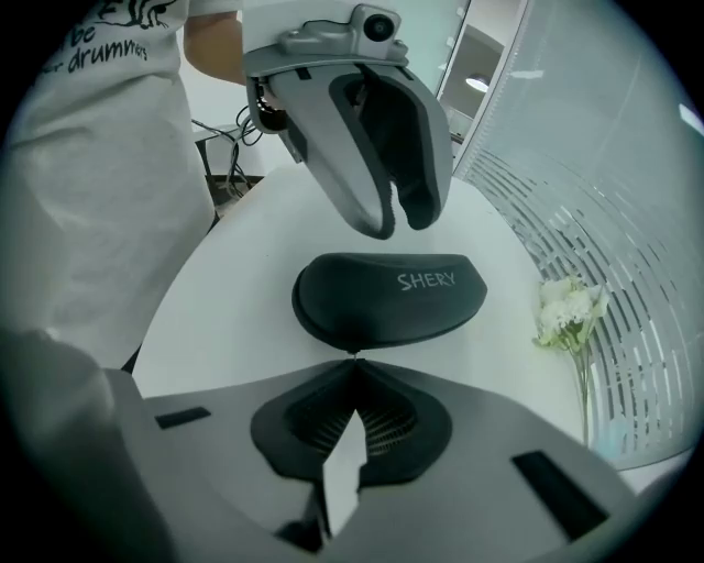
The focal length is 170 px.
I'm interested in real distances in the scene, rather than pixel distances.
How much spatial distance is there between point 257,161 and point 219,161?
0.506 meters

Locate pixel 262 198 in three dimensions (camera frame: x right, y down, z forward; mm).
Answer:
(-137, -120, 216)

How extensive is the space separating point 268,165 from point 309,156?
7.103 feet

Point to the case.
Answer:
[385, 294]

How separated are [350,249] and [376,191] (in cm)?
12.4

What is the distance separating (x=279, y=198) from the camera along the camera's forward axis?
0.221 m

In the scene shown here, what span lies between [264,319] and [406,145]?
0.152 metres

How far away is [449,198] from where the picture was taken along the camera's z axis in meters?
0.345

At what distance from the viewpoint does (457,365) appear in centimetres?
12.7

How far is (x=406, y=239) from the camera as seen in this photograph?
8.58 inches

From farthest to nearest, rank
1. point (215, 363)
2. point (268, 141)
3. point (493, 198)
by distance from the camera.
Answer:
point (268, 141), point (493, 198), point (215, 363)

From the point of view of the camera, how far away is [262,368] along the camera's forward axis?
0.104m

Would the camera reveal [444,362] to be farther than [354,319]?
Yes

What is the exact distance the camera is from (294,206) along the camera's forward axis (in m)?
0.215

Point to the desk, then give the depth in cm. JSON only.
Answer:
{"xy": [235, 330], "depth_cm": 11.5}

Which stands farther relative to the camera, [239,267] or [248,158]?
[248,158]

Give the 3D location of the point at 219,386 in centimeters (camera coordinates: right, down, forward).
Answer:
(-9.9, 7.9, 8.9)

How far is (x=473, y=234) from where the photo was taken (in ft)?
0.878

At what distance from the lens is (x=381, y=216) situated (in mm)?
66
